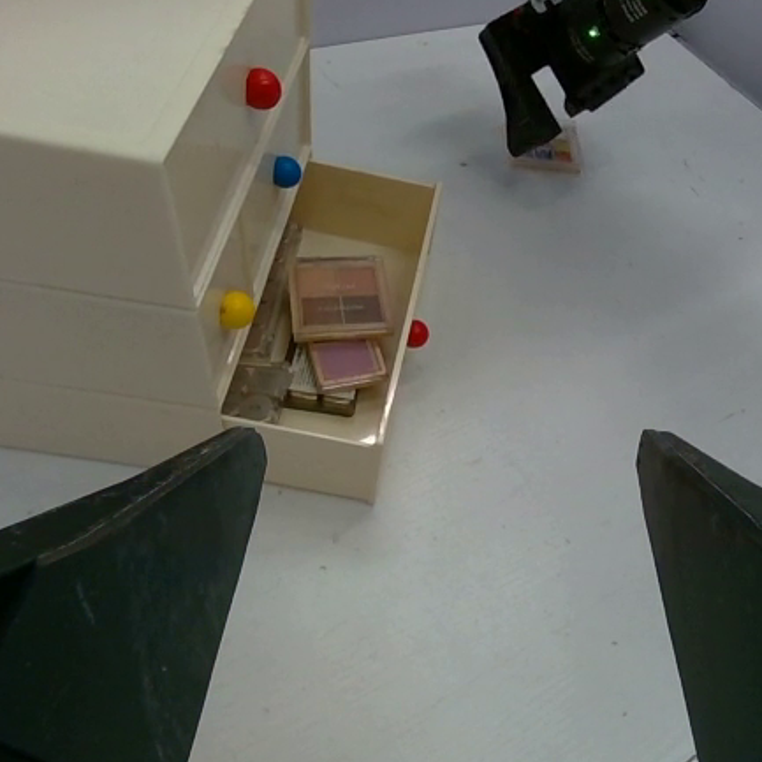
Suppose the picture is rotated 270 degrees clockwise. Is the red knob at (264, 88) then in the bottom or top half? bottom
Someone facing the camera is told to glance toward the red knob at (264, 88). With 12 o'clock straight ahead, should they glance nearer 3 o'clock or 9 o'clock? 3 o'clock
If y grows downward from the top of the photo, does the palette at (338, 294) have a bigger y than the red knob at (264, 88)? yes
